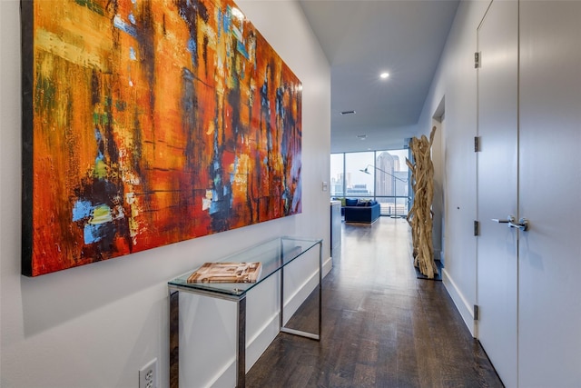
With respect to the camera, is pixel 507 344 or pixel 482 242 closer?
pixel 507 344

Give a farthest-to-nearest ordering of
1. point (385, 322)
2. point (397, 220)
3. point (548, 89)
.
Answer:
point (397, 220) → point (385, 322) → point (548, 89)

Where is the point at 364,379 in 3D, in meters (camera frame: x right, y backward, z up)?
(0.44, -1.53, -1.10)

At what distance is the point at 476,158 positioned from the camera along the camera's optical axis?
200 cm

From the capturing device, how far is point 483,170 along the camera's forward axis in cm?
185

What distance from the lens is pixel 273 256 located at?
1.54m

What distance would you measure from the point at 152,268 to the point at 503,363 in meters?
1.97

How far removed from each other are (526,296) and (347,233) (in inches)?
208

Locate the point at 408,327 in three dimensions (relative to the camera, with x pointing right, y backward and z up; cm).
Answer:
(96, -211, -109)

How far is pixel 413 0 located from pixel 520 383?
2.97 metres

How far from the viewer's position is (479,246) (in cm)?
194

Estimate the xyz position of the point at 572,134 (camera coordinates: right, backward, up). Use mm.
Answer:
(1044, -960, 219)

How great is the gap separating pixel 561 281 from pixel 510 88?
40.5 inches

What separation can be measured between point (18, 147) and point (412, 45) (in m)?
3.76

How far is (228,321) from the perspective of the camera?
4.71 ft

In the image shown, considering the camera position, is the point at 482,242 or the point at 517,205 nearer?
the point at 517,205

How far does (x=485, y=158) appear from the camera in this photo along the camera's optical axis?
5.93 ft

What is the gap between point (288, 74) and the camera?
83.1 inches

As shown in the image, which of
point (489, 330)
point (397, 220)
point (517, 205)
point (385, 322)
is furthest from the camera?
point (397, 220)

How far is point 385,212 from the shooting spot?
1102cm

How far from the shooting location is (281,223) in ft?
6.92

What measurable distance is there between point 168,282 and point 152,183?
0.41 meters

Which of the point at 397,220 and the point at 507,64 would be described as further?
the point at 397,220
